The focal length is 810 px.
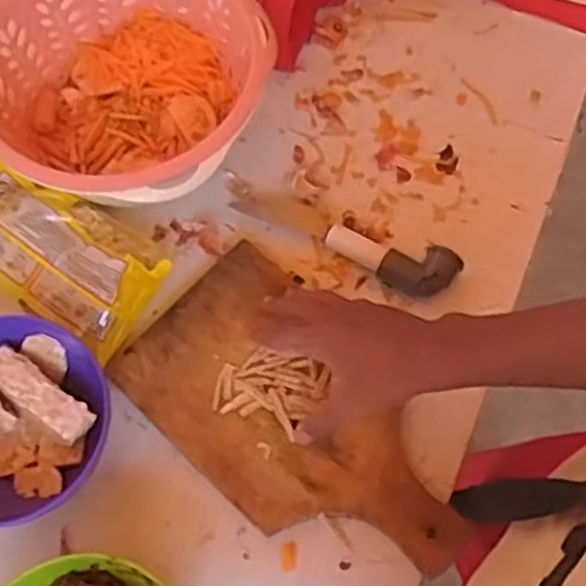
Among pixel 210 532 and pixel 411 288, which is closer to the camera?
pixel 210 532

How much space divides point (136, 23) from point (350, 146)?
9.09 inches

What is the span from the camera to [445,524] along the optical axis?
603 mm

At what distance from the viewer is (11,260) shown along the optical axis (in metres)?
0.665

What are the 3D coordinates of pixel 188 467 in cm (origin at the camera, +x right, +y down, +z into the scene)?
(-8.2, 13.8, 63.4)

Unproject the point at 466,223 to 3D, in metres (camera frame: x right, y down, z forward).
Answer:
(0.153, -0.061, 0.713)

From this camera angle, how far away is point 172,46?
739 millimetres

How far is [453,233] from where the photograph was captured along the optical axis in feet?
2.332

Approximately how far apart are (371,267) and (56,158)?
29.4cm

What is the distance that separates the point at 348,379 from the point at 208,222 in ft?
0.745

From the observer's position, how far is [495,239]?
708 millimetres

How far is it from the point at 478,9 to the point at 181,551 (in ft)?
1.915

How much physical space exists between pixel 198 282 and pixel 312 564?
9.65 inches

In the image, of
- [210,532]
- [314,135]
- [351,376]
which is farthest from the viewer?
[314,135]

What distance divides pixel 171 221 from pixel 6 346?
183 millimetres

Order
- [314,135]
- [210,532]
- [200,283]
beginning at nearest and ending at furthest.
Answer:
[210,532]
[200,283]
[314,135]

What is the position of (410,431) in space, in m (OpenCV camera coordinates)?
(0.094, 0.111, 0.648)

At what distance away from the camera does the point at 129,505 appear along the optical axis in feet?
2.027

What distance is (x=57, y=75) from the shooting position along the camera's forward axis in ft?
2.468

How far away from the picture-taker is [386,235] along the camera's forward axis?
0.714 meters

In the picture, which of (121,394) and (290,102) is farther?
(290,102)

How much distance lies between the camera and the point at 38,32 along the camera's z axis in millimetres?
727

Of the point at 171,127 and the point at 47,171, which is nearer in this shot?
the point at 47,171
